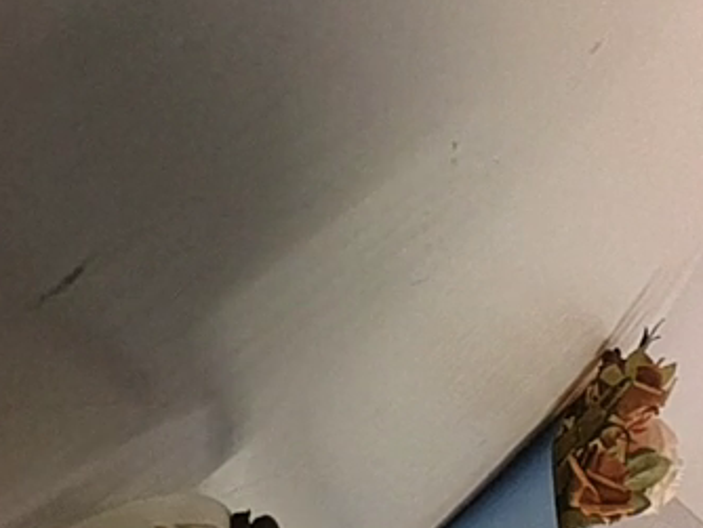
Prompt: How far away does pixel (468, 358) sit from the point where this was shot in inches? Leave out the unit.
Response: 6.8

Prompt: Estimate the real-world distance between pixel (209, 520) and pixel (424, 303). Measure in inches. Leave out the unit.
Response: 2.1

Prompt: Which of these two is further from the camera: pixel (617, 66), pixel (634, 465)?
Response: pixel (634, 465)

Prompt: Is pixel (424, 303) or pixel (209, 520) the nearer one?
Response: pixel (209, 520)

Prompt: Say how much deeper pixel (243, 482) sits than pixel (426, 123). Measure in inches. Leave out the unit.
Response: 1.3

